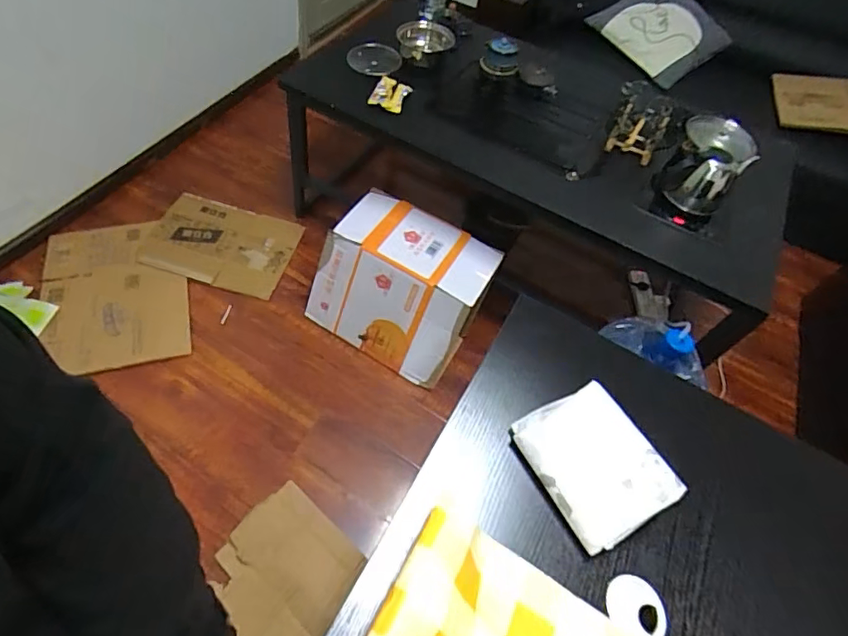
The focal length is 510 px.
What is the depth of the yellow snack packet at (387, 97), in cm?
130.7
